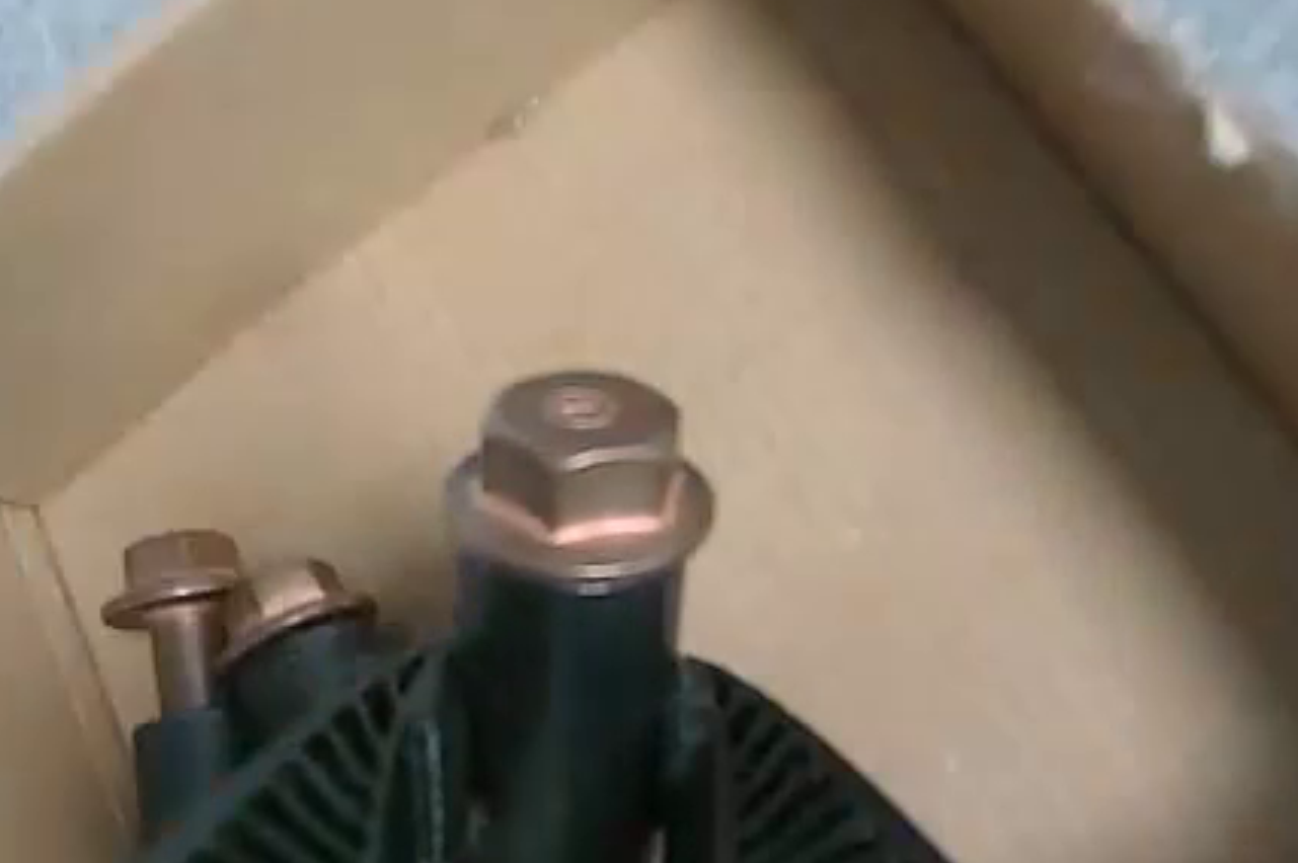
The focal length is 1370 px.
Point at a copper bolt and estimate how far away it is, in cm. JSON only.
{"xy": [183, 569], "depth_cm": 17.6}
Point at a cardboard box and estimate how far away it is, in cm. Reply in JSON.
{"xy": [691, 59], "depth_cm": 19.0}
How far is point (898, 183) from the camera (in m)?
0.17
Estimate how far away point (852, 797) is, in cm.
10.5
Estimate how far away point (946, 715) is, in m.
0.16
